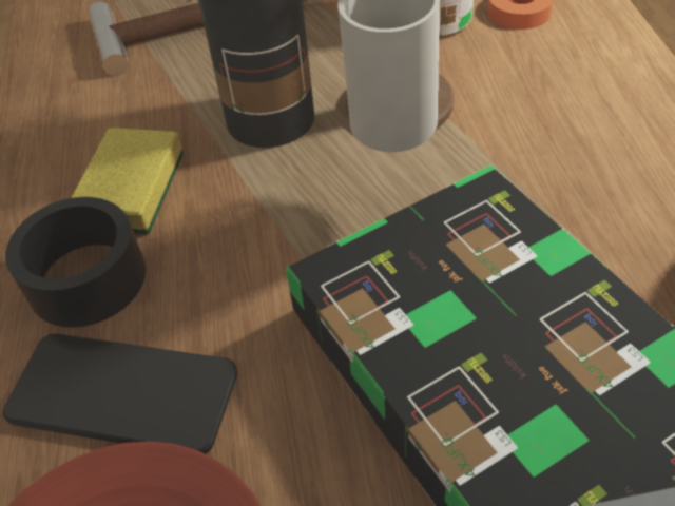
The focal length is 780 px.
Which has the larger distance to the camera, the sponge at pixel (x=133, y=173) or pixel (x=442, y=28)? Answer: pixel (x=442, y=28)
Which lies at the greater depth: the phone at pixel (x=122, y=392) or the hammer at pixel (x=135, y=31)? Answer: the hammer
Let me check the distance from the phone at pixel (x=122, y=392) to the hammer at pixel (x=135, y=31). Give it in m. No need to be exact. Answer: 0.45 m
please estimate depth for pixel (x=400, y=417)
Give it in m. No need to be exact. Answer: 0.48 m
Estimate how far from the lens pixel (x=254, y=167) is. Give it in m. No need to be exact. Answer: 0.72 m
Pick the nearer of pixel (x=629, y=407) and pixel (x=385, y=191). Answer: pixel (x=629, y=407)
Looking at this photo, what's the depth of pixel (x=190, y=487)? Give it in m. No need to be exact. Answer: 0.50 m
